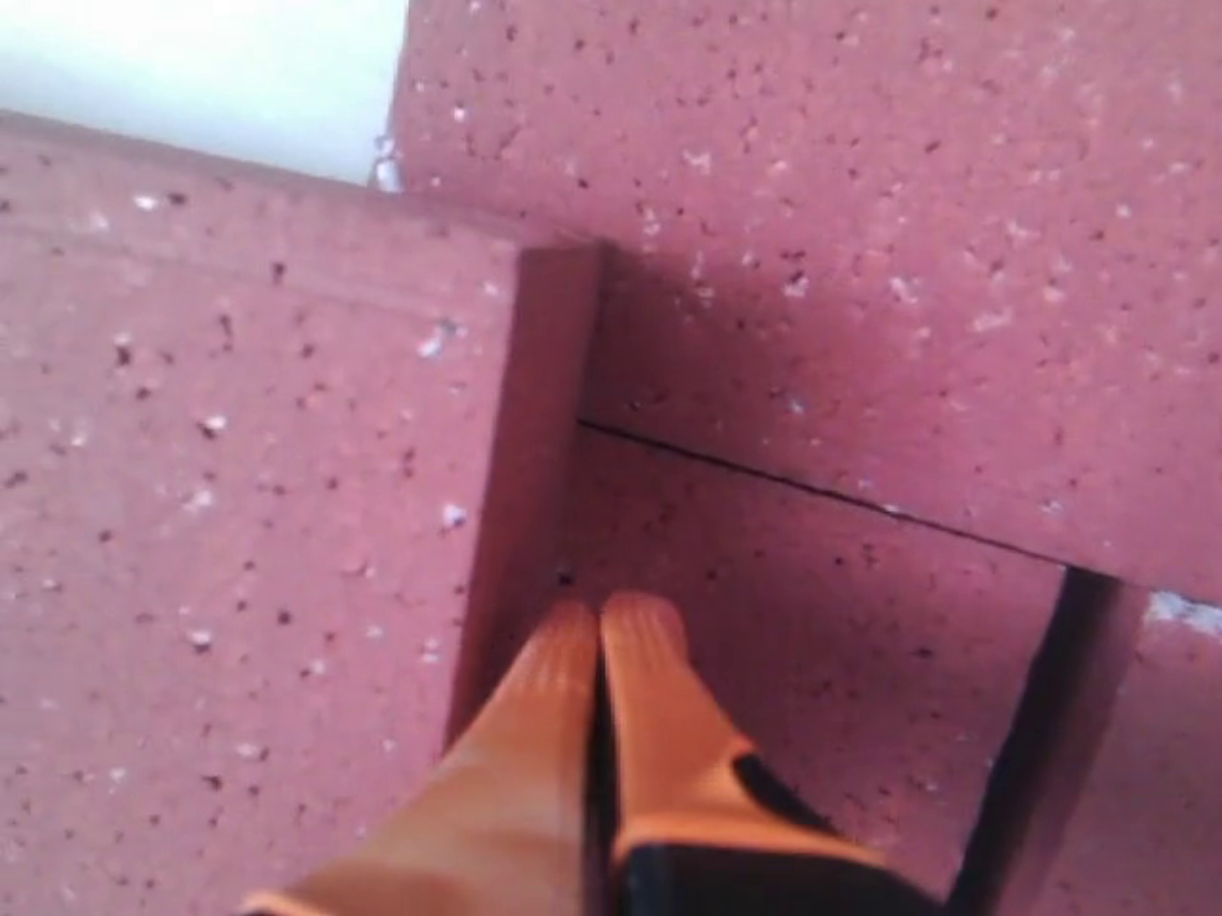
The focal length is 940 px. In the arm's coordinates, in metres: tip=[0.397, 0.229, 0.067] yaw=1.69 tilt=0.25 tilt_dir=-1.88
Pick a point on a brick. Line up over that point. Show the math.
Brick: pixel (291, 392)
Spot straight below the gripper: (646, 571)
Error right in the image ≈ -0.028 m
Error up in the image ≈ 0.039 m
Image right, in the arm's axes = (cos(yaw), sin(yaw)) = (cos(1.69), sin(1.69)) = (-0.119, 0.993)
Image up, in the arm's axes = (-sin(yaw), cos(yaw)) = (-0.993, -0.119)
Move = error right · image right + error up · image up = -0.028 · (-0.119, 0.993) + 0.039 · (-0.993, -0.119) = (-0.035, -0.032) m
Target = tip + move = (0.397, 0.229) + (-0.035, -0.032) = (0.362, 0.197) m
Length of the move = √((-0.035)² + (-0.032)²) = 0.047 m
Lined up before moving (within 0.02 m)? 0.047 ≥ 0.02, so no
